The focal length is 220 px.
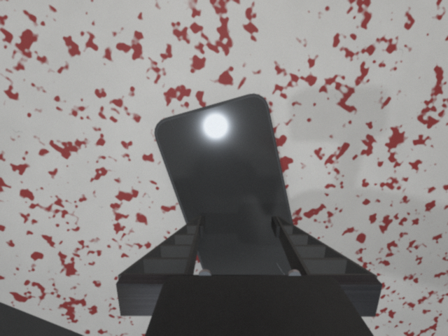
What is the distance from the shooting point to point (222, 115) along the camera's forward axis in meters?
0.134

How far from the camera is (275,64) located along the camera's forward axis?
136mm

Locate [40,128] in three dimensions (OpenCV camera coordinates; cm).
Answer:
(-11.7, -2.5, 13.8)

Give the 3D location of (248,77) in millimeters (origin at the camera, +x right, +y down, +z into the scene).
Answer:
(15, -58, 137)

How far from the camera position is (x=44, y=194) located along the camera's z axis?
150 mm

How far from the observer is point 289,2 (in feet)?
0.419

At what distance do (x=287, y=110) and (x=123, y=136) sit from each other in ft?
0.362

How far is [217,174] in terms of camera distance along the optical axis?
0.144 m

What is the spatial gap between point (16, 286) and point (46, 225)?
61mm

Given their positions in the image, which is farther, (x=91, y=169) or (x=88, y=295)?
(x=88, y=295)

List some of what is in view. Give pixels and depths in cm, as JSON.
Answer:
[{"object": "phone", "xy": [229, 183], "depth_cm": 14.6}]

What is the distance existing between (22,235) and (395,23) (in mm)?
289

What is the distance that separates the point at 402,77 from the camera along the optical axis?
0.467 ft

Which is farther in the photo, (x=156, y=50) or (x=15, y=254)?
(x=15, y=254)

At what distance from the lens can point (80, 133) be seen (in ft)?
0.460

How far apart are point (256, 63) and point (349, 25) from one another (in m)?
0.061

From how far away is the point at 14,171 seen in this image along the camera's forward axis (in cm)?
14.4
